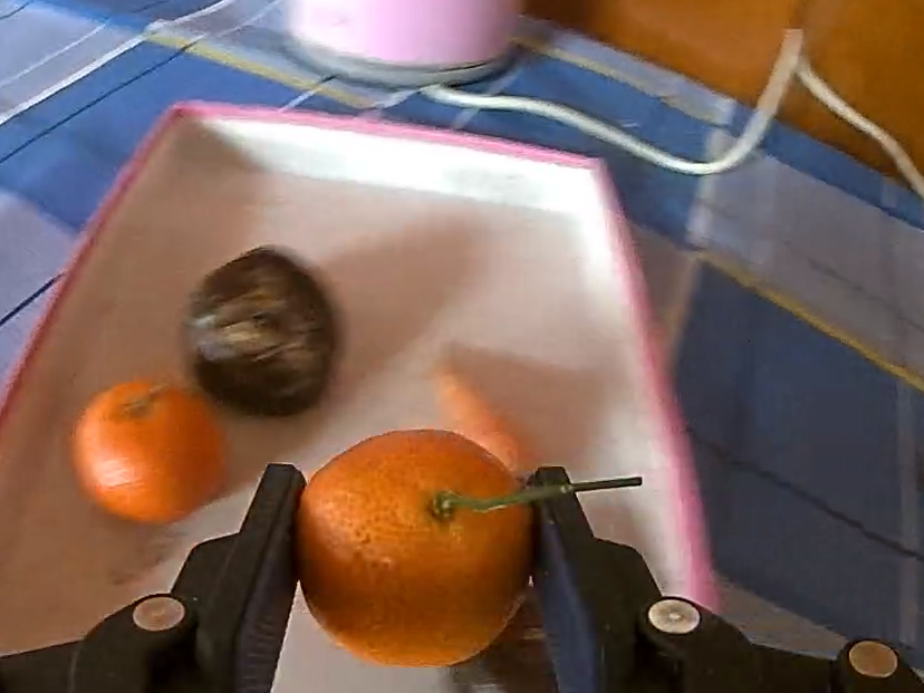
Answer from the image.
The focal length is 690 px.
**Question:** If the photo were rotated 180 degrees, which side would the dark round fruit at (262, 331) end up on, left or right?
**Answer:** right

**Question:** A card covers exactly one half of the image, left or right. Which half must it be if the dark round fruit at (262, 331) is hidden?
**Answer:** left

